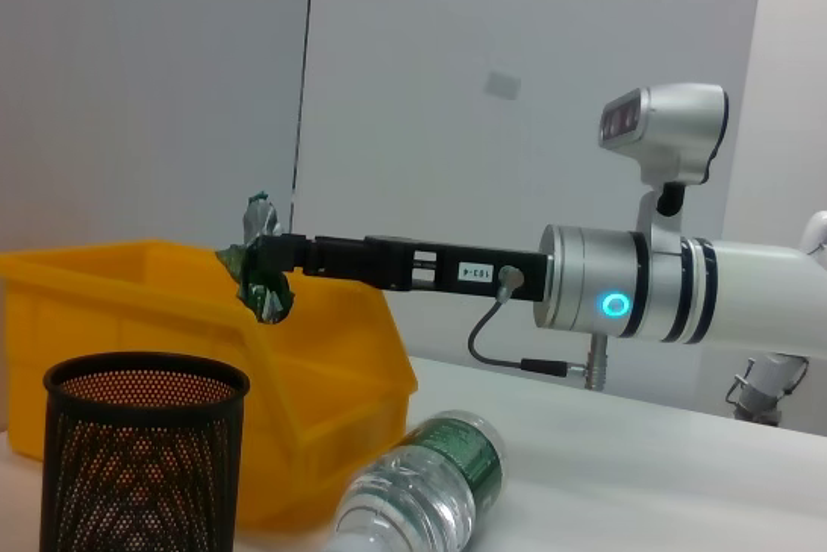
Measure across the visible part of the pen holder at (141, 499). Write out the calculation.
Actual size: about 7.6 cm
Opposite edges: (42, 490), (237, 497)
Apparent size = sqrt((237 - 42)^2 + (497 - 490)^2) = 195 px
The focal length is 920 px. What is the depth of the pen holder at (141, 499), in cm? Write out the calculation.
Depth = focal length * actual size / apparent size = 920 * 7.6 / 195 = 35.9 cm
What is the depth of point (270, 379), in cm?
45.1
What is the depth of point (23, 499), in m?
0.499
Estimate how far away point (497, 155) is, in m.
0.847
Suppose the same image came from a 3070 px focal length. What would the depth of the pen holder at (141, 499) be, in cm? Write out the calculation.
Depth = focal length * actual size / apparent size = 3070 * 7.6 / 195 = 119.7 cm
